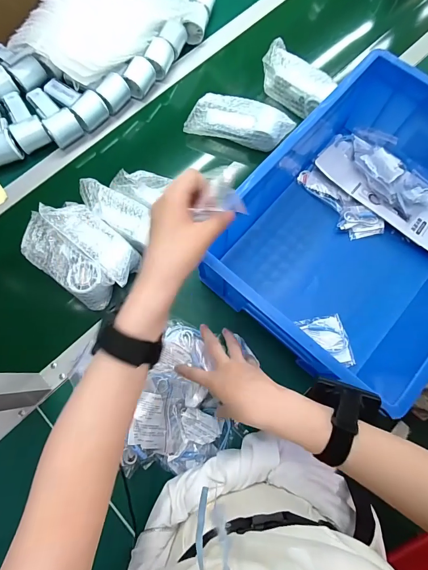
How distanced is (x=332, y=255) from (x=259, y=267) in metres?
0.142

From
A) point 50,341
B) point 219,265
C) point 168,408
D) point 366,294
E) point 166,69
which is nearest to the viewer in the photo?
point 219,265

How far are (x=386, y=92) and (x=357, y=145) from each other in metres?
0.099

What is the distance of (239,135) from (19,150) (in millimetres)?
434

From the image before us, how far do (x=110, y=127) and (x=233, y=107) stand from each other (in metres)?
0.273

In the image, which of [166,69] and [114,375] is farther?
[166,69]

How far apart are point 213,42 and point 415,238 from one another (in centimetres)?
62.4

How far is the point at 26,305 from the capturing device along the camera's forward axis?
94.7 centimetres

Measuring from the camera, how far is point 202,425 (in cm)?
49.5

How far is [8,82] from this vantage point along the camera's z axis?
2.145 feet

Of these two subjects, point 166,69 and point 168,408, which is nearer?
point 168,408

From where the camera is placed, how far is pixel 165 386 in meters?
0.505

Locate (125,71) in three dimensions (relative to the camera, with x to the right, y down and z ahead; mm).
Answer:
(-181, -439, 648)

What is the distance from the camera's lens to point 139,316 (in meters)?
0.268

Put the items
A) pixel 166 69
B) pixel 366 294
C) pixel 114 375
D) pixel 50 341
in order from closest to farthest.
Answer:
pixel 114 375 → pixel 366 294 → pixel 166 69 → pixel 50 341

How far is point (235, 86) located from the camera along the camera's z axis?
1048mm

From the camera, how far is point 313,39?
1082 millimetres

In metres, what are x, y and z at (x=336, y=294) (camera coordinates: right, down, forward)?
(0.227, 0.017, 0.586)

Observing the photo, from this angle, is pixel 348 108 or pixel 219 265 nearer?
pixel 219 265

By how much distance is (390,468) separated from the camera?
0.317m

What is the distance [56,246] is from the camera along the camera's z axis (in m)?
0.547

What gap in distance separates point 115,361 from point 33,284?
0.820m

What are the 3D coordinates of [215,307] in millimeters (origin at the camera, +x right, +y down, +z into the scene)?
(4, 42, 580)
